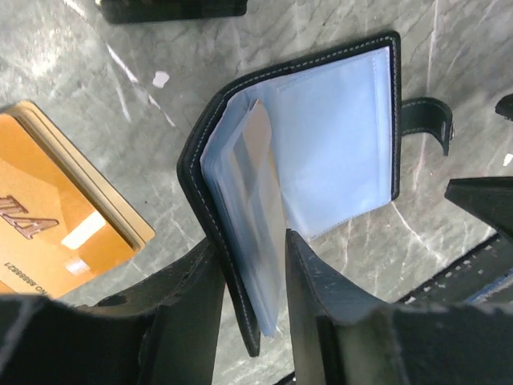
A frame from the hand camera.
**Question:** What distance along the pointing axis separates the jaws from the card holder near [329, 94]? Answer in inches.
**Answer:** To be level with the card holder near [329, 94], the gripper must still advance 2.6 in.

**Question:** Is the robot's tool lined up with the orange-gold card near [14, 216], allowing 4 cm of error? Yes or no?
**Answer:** no

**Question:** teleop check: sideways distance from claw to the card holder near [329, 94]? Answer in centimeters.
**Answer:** The TCP must translate sideways to align with the card holder near [329, 94], by 3.5 cm to the right.

